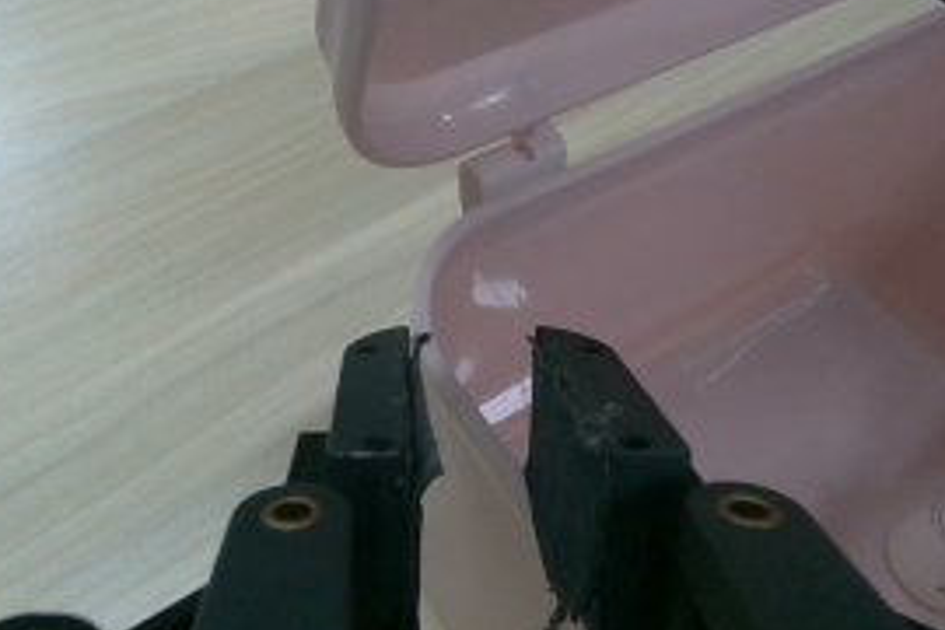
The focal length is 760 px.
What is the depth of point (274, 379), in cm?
25.5
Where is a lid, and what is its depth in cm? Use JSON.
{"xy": [498, 15], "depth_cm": 10.3}
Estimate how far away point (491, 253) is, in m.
0.14
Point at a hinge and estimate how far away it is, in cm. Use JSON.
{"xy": [530, 159], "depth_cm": 12.5}
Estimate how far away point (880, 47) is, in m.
0.18
